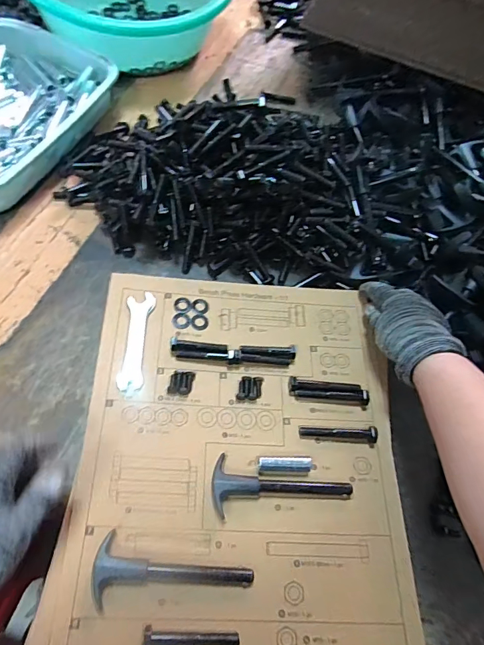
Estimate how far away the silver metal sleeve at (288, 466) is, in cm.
38.3
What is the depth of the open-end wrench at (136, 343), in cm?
43.3
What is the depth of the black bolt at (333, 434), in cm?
40.2
